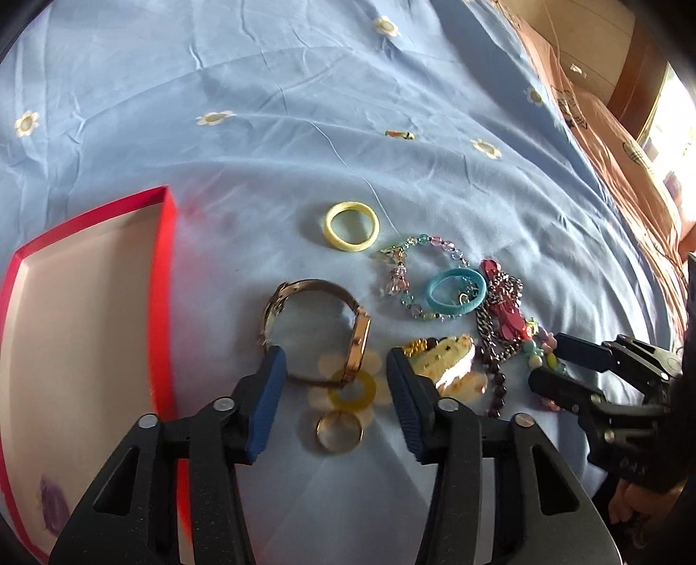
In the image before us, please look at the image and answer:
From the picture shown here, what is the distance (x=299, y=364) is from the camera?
135mm

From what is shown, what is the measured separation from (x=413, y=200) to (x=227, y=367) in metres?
0.169

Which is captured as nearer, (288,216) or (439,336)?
(439,336)

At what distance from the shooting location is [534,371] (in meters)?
0.123

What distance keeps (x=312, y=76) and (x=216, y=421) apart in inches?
15.43

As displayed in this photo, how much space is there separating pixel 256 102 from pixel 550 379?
0.382 metres

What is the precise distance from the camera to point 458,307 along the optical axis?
0.140 m

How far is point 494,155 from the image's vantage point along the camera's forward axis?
267 millimetres

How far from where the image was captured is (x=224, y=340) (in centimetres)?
13.7

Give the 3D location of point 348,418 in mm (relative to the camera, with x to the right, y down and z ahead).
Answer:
(6, 66, 122)

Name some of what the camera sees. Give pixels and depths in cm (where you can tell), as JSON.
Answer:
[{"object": "gold ring", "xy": [338, 433]}, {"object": "red box", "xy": [168, 261], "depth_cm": 15.1}, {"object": "gold watch", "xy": [320, 330], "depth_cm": 14.5}]

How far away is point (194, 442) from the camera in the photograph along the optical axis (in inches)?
2.27

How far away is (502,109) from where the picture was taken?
355mm

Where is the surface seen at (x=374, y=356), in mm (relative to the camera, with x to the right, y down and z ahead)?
(21, 38, 141)

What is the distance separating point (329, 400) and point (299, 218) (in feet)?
0.387

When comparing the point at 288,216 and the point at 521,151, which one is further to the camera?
the point at 521,151

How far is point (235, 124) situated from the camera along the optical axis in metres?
0.230

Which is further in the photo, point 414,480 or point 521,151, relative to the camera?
point 521,151
